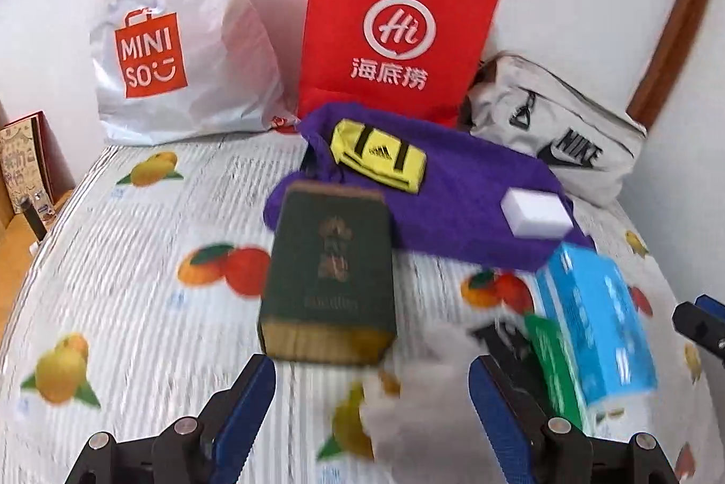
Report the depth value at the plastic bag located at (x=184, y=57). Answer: 0.231 m
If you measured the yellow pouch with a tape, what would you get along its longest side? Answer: 0.107 m
